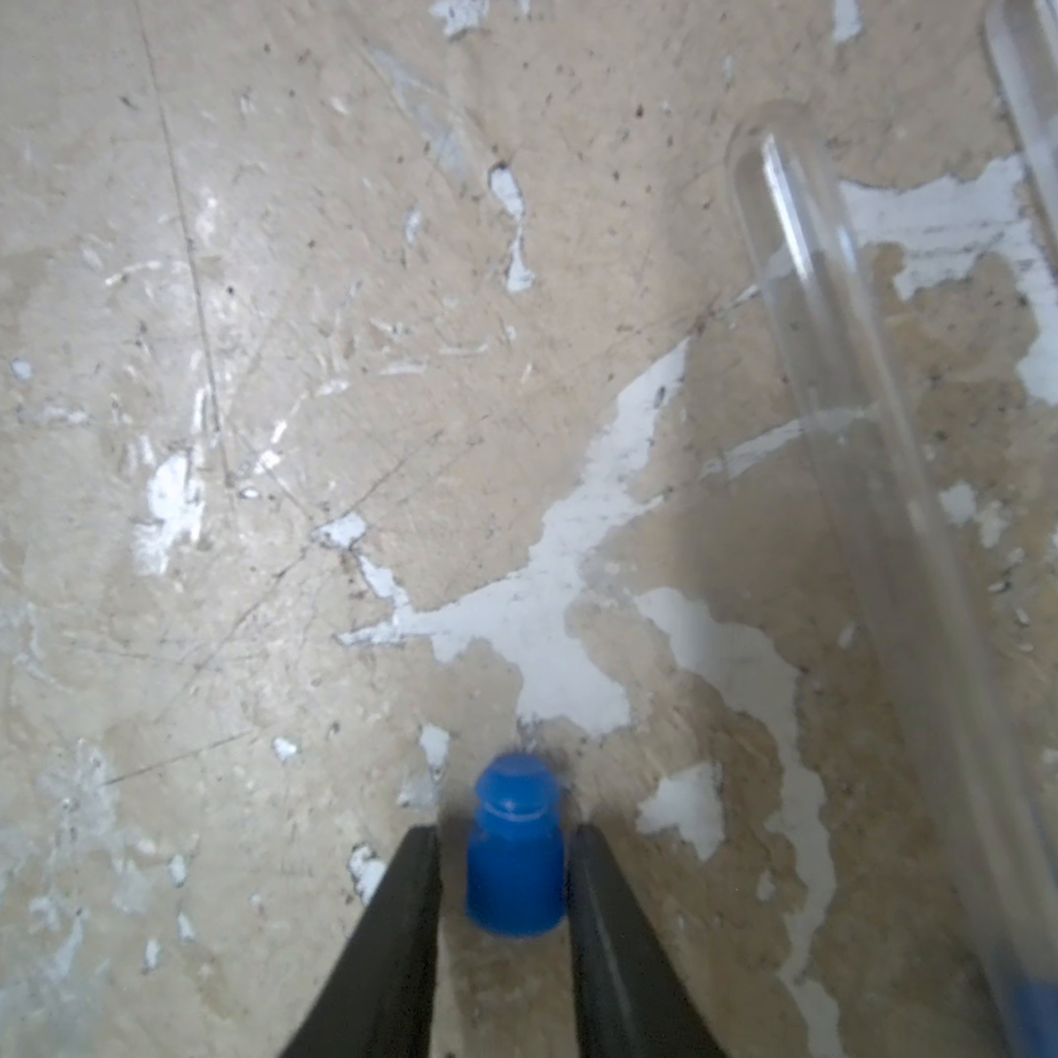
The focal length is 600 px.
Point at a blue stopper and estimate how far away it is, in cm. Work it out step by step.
Position in the image: (512, 841)
Endpoints: (468, 843), (564, 845)
Apparent size = sqrt((564 - 468)**2 + (845 - 843)**2) = 96 px
Actual size ~ 1.5 cm
Depth = focal length * actual size / apparent size = 600 * 1.5 / 96 = 9.4 cm
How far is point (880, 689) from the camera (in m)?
0.102
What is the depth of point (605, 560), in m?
0.100
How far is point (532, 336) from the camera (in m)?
0.097
